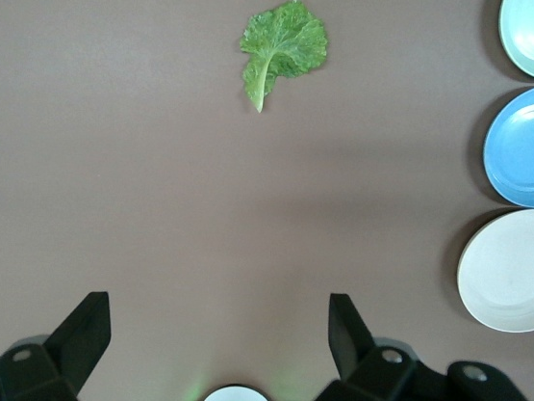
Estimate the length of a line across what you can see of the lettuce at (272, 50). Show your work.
Real size: about 13.9 cm
Opposite edges: (242, 75), (315, 17)
Size in pixels = sqrt((315 - 242)^2 + (75 - 17)^2) = 93 px
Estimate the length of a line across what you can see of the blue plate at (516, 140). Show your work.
Real size: about 16.9 cm
Opposite edges: (515, 98), (515, 202)
Size in pixels = 202 - 98 = 104 px
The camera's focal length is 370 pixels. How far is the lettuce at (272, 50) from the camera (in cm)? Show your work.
Depth = focal length * real size / size in pixels = 370 * 13.9 / 93 = 55.3 cm
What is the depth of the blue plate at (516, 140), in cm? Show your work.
Depth = focal length * real size / size in pixels = 370 * 16.9 / 104 = 60.1 cm
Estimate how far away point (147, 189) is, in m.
0.632
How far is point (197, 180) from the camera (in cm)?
62.8
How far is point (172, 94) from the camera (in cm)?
60.0
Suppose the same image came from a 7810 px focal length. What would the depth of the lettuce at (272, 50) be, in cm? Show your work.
Depth = focal length * real size / size in pixels = 7810 * 13.9 / 93 = 1167.3 cm
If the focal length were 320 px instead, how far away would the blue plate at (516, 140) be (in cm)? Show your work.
Depth = focal length * real size / size in pixels = 320 * 16.9 / 104 = 52.0 cm
